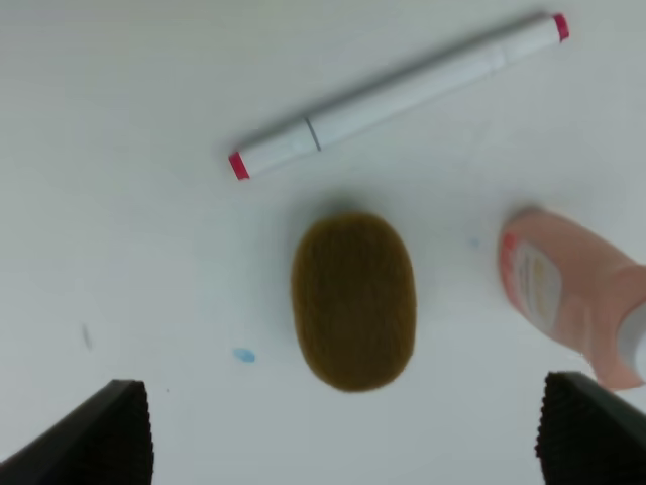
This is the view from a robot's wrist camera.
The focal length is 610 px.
[INFO] the kiwi @ [353, 300] camera range (cm): 24.8
[INFO] the bottle @ [570, 303] depth (cm): 23.0
[INFO] est. distance the spot at [0, 216] to the marker @ [394, 93] (cm): 17.3
[INFO] camera depth of the spot at [619, 328] (cm): 20.2
[INFO] the kiwi @ [353, 300] → the spot at [180, 183] length (cm): 9.1
[INFO] viewer distance to the marker @ [394, 93] (cm): 25.5
[INFO] depth to the spot at [354, 137] (cm): 26.9
